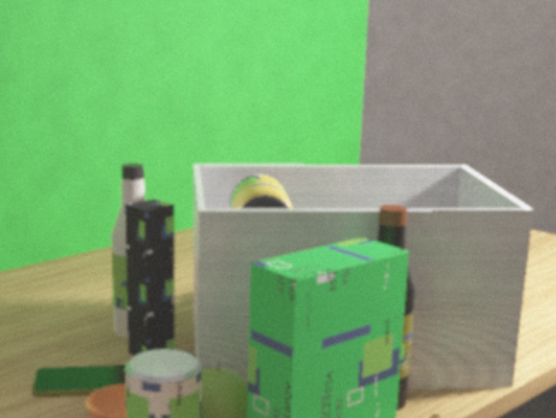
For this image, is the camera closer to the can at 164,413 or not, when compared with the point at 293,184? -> yes
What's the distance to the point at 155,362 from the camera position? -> It's about 881 millimetres away.
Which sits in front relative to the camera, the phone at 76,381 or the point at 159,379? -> It's the point at 159,379.
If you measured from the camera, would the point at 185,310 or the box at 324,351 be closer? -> Pretty sure it's the box at 324,351.
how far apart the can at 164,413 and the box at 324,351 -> Somewhere around 165 millimetres.
